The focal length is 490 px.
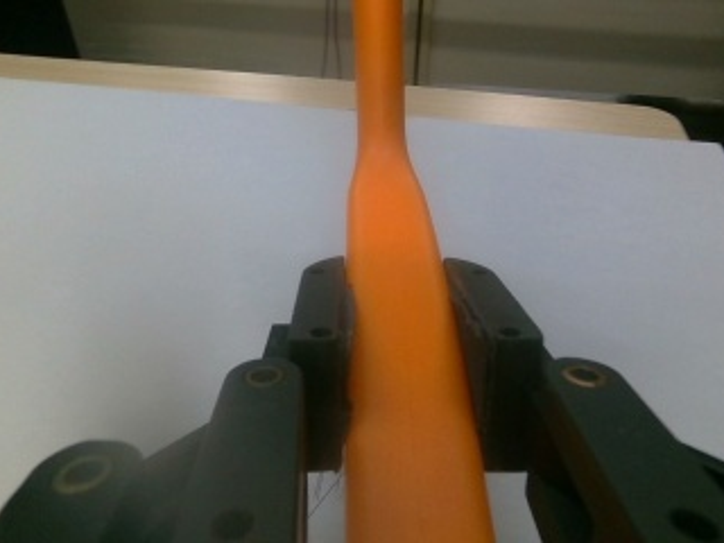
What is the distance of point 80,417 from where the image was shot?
175 mm

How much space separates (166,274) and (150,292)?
1.3 centimetres

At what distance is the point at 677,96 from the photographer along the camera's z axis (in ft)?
4.130

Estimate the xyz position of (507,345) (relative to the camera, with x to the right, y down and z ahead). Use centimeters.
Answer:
(2.2, 1.1, 7.5)

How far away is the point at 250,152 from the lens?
31.4cm

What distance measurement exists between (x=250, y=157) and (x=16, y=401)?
0.187m

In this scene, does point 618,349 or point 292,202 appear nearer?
point 618,349

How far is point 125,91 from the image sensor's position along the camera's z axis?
388mm

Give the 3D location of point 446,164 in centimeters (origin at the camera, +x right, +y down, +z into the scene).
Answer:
(5.1, -6.5, 30.0)

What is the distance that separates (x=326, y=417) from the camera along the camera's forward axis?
0.257 feet

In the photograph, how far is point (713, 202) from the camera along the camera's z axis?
0.881 ft

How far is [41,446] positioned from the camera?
167 mm

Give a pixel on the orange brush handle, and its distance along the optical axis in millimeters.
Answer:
(397, 281), 97 millimeters

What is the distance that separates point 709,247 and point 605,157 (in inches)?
3.44

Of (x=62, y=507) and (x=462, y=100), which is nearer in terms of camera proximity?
(x=62, y=507)

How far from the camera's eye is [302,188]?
11.15 inches

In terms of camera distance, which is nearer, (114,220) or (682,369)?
(682,369)

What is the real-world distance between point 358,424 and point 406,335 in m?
0.018
